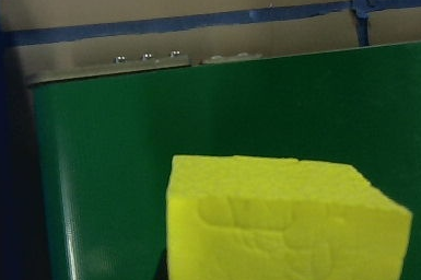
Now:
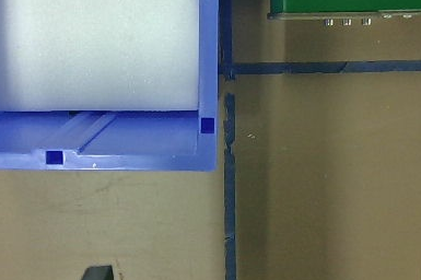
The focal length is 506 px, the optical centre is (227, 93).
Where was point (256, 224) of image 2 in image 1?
out of view
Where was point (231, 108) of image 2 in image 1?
out of view
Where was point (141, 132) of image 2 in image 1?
out of view
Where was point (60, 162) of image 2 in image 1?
out of view
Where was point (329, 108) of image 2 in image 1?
out of view
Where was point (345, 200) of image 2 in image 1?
out of view
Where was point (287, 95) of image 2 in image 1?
out of view
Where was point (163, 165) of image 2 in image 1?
out of view
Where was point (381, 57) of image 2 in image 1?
out of view
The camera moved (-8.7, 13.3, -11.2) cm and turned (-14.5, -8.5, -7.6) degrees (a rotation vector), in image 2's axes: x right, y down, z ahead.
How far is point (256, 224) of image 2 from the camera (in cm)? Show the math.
Match in image 1: out of view, so can't triangulate
Depth ≈ 47.9 cm
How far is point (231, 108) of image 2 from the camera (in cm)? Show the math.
Match in image 1: out of view, so can't triangulate
Depth ≈ 46.3 cm
